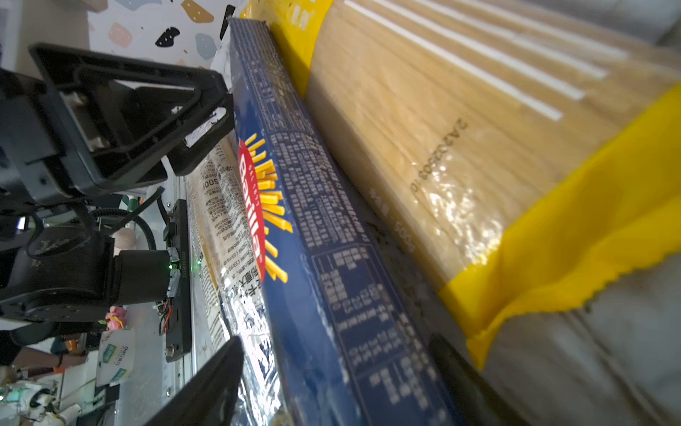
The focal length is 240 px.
- The surface at 308,194 and the surface at 115,264: which is further from the camera?
- the surface at 115,264
- Estimate how far from the lens the surface at 344,114 is. Answer in inches.
- about 4.5 inches
- How much larger is the depth of the surface at 239,62 than that of the surface at 437,18 in inches?
- about 2.2 inches
- Kindly provide the distance between the surface at 115,264 and the surface at 308,194. Answer in inches.
- about 12.4 inches
- If I'm looking through this camera, how far away is the surface at 217,378 in inches?
- about 2.9 inches
- Distance of the surface at 437,93 from the lens in inches?
- about 3.1 inches
- How long would a straight line from the surface at 344,114 to the surface at 239,62 be in inches?
- about 3.0 inches
- Measure how far the surface at 217,378 and the surface at 437,18 are from each other. Answer in inches.
- about 5.2 inches
